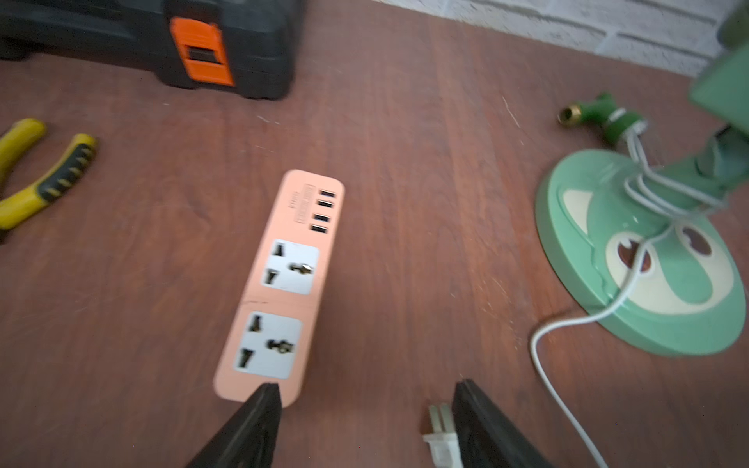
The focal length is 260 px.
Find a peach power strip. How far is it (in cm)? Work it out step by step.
Position in the image: (283, 283)
Endpoints: (248, 280), (320, 298)
Size in pixels = √((320 − 248)² + (298 − 280)²) = 74 px
True size ≈ 5.0 cm
Depth = focal length × true size ÷ size in pixels = 260 × 5.0 ÷ 74 = 17.6 cm
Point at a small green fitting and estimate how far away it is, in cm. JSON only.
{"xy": [599, 117], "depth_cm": 34.1}
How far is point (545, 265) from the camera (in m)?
0.256
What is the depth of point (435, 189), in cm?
26.9
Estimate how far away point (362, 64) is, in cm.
32.7
